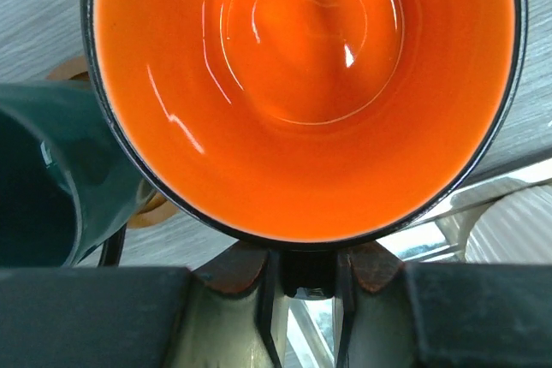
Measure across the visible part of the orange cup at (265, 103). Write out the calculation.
Physical size ~ 9.3 cm
Endpoints: (102, 103), (507, 103)
Apparent size = 507 - 102 = 405 px
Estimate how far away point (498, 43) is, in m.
0.086
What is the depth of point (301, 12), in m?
0.151
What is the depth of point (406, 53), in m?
0.141
